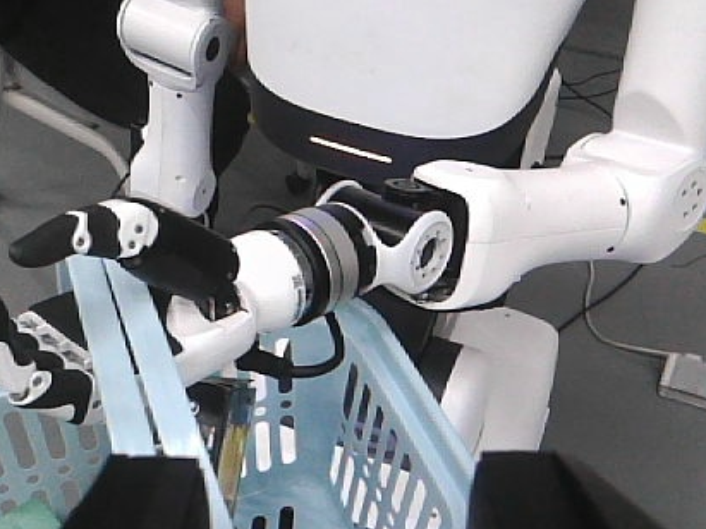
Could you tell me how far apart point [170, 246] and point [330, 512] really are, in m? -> Roughly 0.470 meters in a straight line.
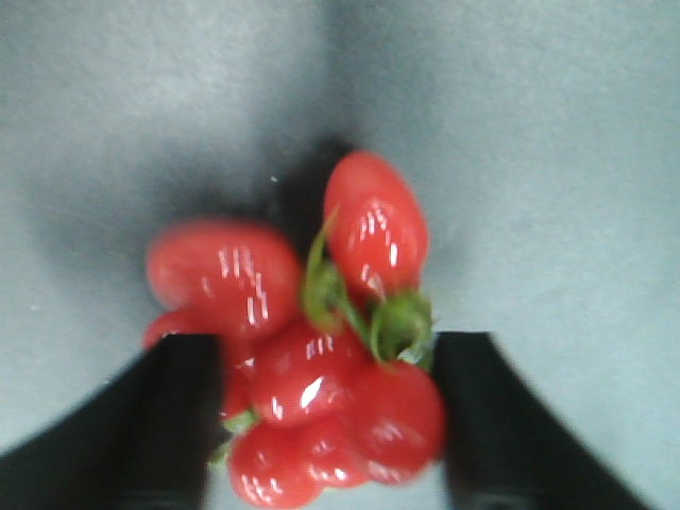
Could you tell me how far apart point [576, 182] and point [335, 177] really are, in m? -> Roughly 0.062 meters in a straight line.
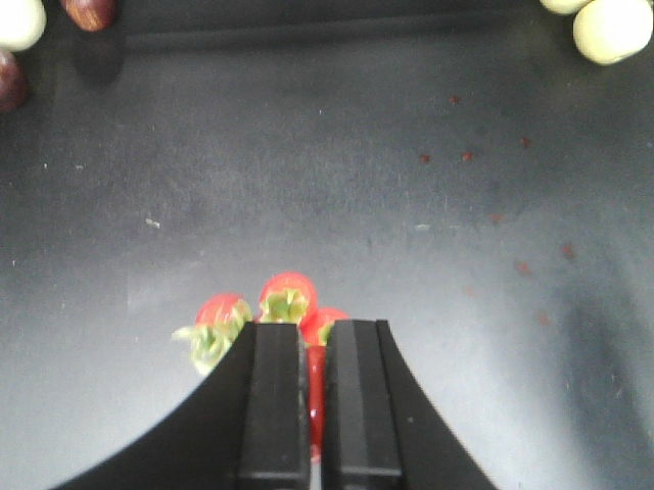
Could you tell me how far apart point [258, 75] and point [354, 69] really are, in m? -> Roughly 0.116 meters in a straight line.
